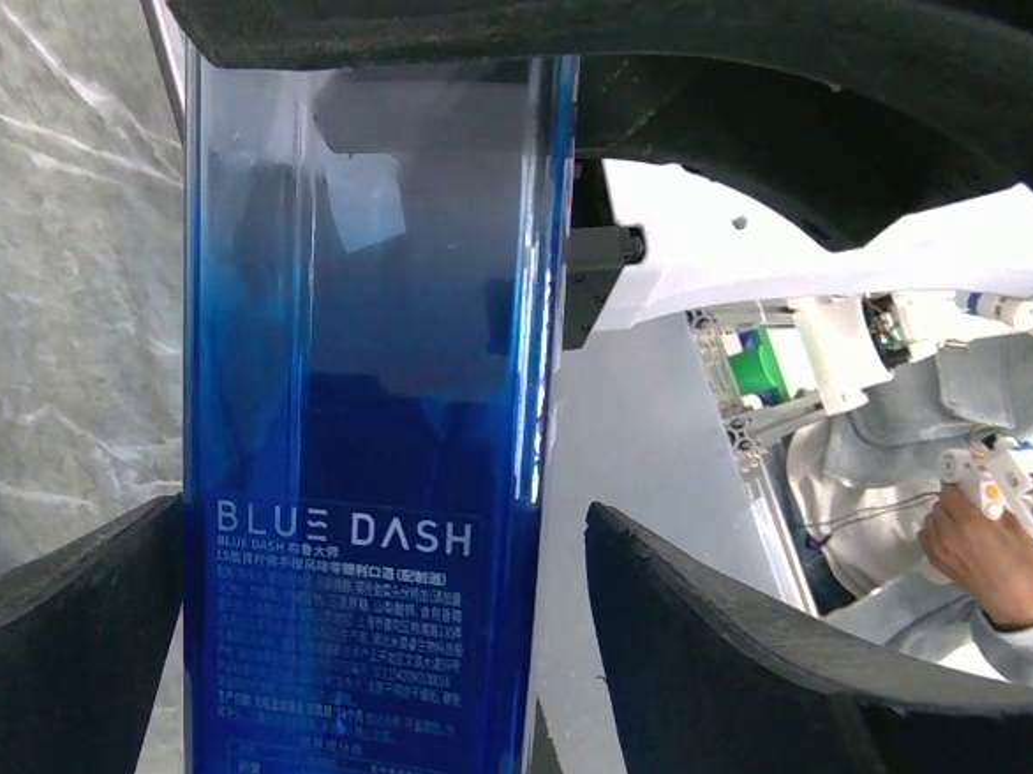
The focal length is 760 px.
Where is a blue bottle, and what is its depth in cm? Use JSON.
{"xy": [379, 175], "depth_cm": 11.2}
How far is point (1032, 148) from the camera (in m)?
0.09
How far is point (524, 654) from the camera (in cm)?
11.9
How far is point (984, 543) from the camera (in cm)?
58.7
